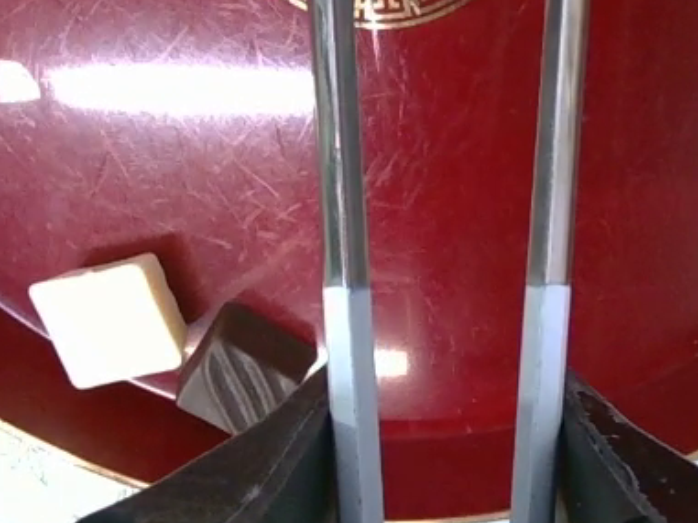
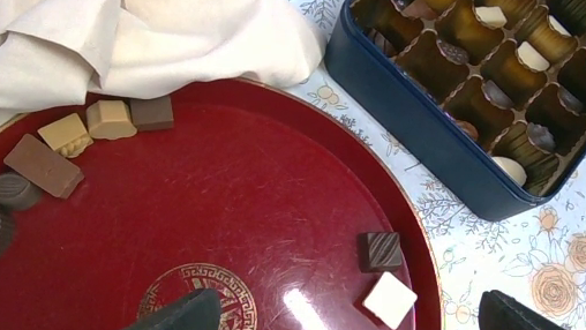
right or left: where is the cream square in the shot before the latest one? left
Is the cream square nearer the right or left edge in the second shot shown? right
